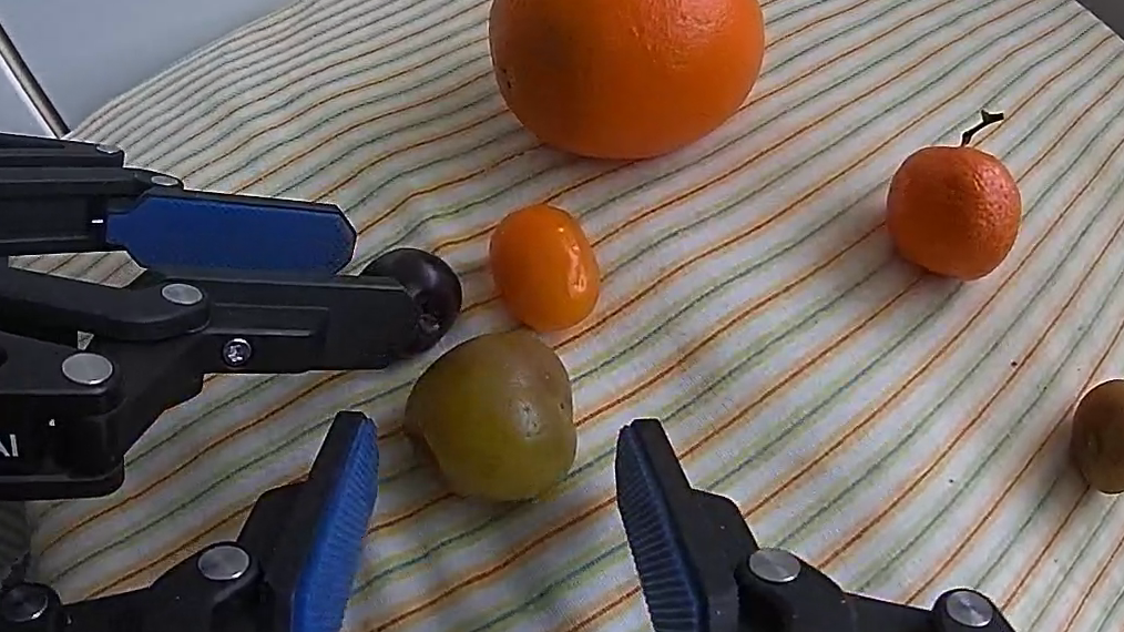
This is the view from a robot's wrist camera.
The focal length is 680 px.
Q: Could a parallel gripper set to 0.62 in close around the green-brown fruit at (x=488, y=409)? (yes/no)
A: No
